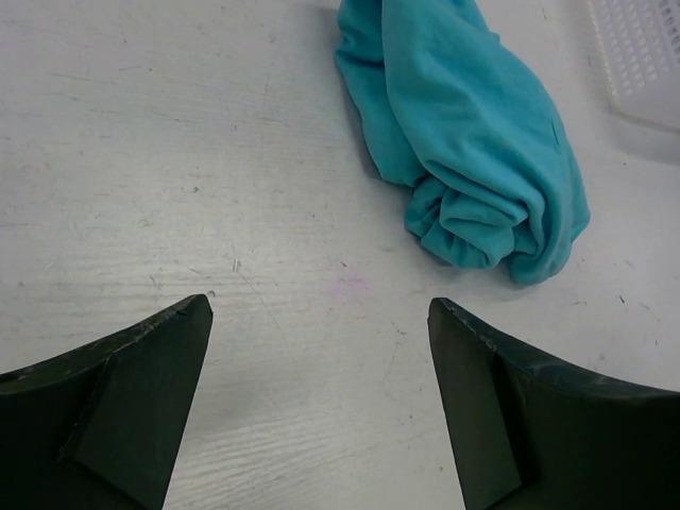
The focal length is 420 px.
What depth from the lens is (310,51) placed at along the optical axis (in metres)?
0.28

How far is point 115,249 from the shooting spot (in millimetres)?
194

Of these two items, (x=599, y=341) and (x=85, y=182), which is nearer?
(x=85, y=182)

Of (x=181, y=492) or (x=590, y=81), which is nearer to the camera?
(x=181, y=492)

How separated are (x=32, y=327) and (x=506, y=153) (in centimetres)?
25.1

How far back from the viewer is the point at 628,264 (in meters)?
0.42

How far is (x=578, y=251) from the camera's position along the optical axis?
14.94 inches

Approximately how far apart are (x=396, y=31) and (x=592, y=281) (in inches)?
11.41

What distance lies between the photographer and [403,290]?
0.890 feet

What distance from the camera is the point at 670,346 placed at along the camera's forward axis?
0.42m

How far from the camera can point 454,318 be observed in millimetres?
118

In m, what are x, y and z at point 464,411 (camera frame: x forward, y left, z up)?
(0.108, -0.035, -0.040)

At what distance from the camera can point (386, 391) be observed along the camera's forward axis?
249 mm

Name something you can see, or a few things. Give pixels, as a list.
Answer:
- white mesh basket (638,53)

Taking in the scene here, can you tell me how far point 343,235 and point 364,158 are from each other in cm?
5.9

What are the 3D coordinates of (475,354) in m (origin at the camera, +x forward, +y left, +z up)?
(0.100, -0.034, -0.023)

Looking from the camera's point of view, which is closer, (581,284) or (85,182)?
(85,182)

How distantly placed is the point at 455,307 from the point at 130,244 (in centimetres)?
15.3
